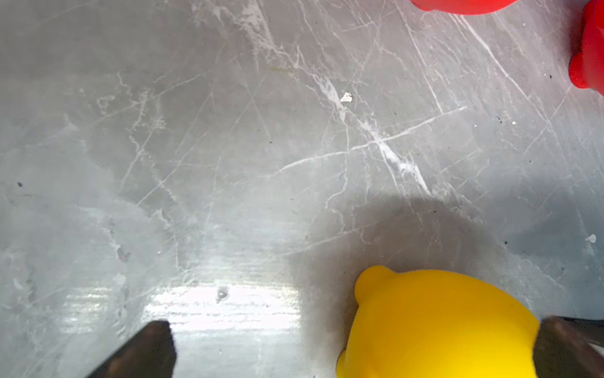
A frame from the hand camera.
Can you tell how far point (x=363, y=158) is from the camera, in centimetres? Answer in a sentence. From where the picture was taken, point (x=363, y=158) is about 23.6 centimeters away.
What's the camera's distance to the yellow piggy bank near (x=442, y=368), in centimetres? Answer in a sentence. The camera is separated from the yellow piggy bank near (x=442, y=368) by 16.9 centimeters.
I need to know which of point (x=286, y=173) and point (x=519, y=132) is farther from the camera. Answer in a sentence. Of point (x=286, y=173) and point (x=519, y=132), the more distant from the viewpoint is point (x=519, y=132).
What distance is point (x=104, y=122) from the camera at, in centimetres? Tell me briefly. The depth of point (x=104, y=122) is 20.0 centimeters.
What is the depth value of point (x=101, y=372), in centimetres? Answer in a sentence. The distance from the camera to point (x=101, y=372) comes out to 8.6 centimeters.
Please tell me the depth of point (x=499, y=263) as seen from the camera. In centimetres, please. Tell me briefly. Point (x=499, y=263) is at a depth of 27.7 centimeters.
